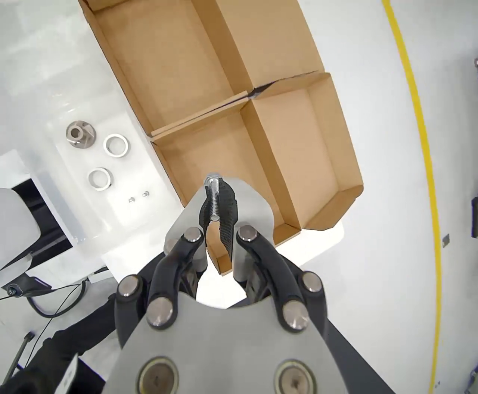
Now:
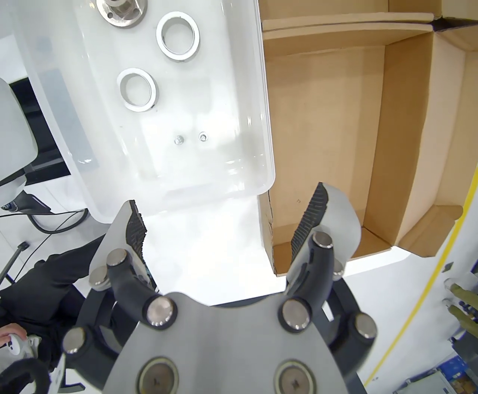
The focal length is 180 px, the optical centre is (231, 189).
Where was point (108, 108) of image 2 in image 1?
[84, 193]
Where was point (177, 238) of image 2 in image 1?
hidden
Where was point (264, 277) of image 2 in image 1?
[227, 286]
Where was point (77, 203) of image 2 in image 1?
[74, 275]
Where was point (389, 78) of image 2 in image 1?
[248, 128]
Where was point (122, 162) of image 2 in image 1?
[97, 224]
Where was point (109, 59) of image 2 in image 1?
[80, 166]
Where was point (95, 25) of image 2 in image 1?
[68, 150]
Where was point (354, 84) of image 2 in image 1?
[229, 137]
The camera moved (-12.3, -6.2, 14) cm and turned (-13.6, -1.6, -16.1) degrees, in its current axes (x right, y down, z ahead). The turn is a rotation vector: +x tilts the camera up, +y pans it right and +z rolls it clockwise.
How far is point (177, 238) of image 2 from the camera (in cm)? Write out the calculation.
Match in image 1: hidden, so can't triangulate
Estimated depth ≈ 32.4 cm
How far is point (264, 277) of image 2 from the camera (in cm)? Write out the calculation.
Match in image 1: (227, 286)
Lens distortion: small
With the camera's turn undone = (227, 286) rotated by (13.6, 1.6, 16.1) degrees = (213, 233)
Parallax in x = 213 − 264 = -51 px
Pixels from centre = 213 − 231 = -18 px
Depth = (focal length × move right − pixels from centre × move ahead) ÷ parallax = (180 × (-12.3) − (-18) × 14) ÷ (-51) = (-2214 − (-252)) ÷ (-51) = -1962 ÷ (-51) = 38.5 cm
